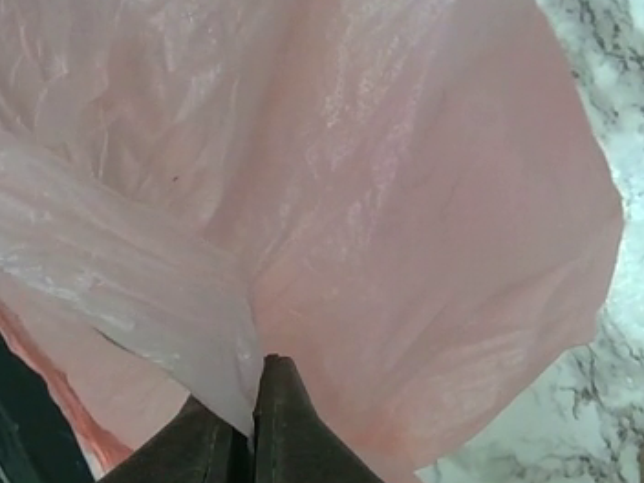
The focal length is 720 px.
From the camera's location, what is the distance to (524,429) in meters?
0.316

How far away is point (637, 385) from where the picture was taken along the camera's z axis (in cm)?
30.5

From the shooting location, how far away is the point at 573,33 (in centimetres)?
28.5

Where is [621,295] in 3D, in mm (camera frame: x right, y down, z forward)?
(122, 22, 299)

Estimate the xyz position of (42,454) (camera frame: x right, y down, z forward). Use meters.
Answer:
(-0.144, 0.110, 0.357)

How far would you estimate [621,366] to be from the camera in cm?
30.4

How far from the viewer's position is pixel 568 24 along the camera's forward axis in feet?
0.935

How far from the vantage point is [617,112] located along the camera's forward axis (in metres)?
0.287

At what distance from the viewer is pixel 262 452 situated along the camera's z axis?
0.299ft

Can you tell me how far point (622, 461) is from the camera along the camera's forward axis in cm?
31.1

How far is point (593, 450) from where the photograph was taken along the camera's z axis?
0.313m

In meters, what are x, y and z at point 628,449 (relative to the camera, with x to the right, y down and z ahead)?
(0.132, 0.089, 0.310)

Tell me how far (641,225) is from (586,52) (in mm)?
72
